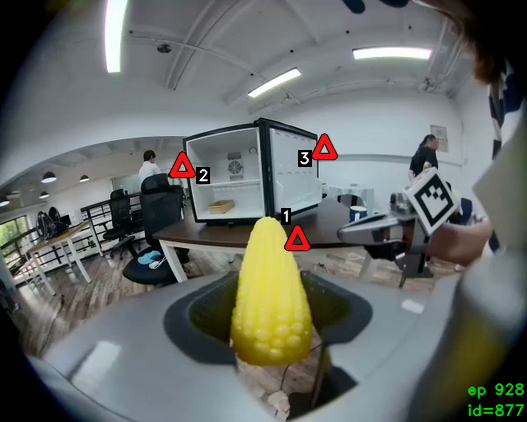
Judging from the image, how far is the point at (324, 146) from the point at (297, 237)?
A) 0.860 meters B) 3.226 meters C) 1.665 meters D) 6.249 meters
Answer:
B
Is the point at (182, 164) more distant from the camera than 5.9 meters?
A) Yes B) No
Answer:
B
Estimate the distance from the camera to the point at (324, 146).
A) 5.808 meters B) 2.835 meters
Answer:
B
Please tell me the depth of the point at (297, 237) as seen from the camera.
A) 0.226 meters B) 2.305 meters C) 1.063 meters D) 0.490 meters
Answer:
D
